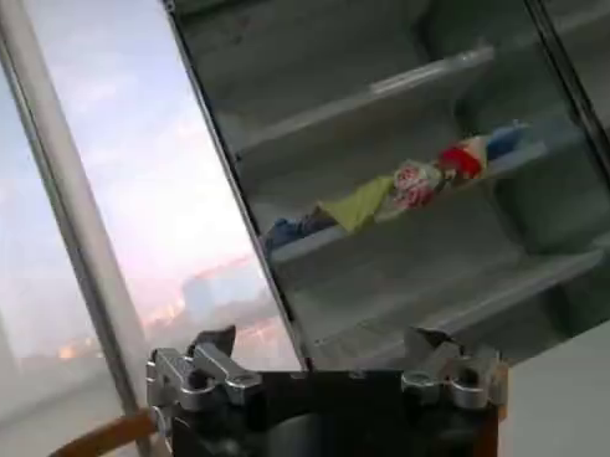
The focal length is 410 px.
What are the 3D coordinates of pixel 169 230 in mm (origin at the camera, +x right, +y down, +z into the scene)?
(-551, 8, 1657)

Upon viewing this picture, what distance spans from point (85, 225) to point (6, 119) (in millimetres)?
537

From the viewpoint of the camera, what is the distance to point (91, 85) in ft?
5.470

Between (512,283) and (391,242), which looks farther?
(391,242)

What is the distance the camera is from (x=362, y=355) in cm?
114.4

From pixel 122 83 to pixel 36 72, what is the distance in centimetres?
36.0

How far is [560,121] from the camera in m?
1.198

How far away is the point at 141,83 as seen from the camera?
168.3cm

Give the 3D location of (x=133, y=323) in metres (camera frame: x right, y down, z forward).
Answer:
(-0.695, 0.385, 1.639)

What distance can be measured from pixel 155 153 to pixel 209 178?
0.243 meters

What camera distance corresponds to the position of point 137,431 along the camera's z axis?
141.3 centimetres

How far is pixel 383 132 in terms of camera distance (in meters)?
1.598

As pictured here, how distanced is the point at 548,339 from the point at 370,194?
0.945 meters

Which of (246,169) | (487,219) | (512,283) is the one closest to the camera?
(512,283)

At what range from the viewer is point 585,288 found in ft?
4.497

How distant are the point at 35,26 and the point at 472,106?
5.831 ft

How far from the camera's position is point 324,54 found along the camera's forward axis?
5.309 feet

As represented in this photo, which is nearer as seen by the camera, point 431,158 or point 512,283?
point 512,283

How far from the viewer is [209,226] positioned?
1664 millimetres

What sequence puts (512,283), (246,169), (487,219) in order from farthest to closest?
(487,219)
(246,169)
(512,283)

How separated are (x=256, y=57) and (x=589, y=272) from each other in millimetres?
1372

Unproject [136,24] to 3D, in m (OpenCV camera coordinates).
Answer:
(-0.704, -0.851, 1.693)

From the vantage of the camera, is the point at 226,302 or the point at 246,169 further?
the point at 226,302
